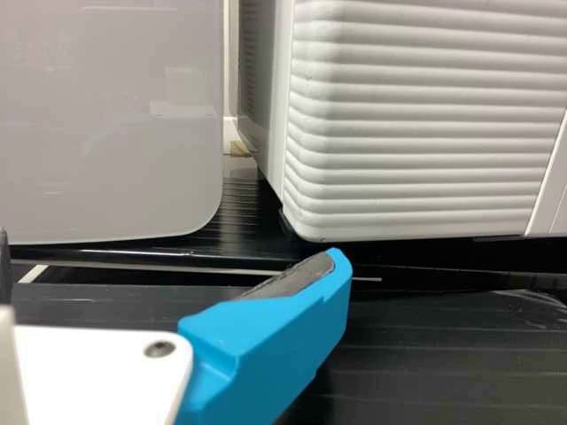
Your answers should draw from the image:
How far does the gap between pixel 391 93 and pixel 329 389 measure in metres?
0.16

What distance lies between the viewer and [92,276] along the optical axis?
0.31 meters

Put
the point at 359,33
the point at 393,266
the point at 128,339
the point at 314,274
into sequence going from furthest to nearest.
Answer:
the point at 393,266, the point at 359,33, the point at 314,274, the point at 128,339

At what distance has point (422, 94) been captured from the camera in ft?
0.74

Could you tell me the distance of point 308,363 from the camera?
0.11m

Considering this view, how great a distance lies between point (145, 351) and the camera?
0.08 m

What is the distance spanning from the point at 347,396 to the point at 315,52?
176 mm

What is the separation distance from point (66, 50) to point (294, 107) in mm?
134

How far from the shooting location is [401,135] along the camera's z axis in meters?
0.23

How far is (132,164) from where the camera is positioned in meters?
0.27

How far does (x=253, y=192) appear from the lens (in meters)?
0.42

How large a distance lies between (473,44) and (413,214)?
0.338 feet

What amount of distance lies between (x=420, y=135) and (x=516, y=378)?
0.14 m

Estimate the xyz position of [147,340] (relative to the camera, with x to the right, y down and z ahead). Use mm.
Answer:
(-26, 25, 78)

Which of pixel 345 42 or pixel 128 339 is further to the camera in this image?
pixel 345 42

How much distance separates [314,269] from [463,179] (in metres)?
0.17

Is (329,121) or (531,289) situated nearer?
(329,121)

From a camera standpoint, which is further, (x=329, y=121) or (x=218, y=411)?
(x=329, y=121)

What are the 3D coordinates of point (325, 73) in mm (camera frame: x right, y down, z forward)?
(22, -73, 211)

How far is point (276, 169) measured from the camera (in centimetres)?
30.6

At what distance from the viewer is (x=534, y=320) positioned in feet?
0.89

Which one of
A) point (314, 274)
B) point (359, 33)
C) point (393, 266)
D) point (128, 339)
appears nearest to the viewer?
point (128, 339)

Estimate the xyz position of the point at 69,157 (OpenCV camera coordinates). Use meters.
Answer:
(-0.137, -0.035, 0.258)
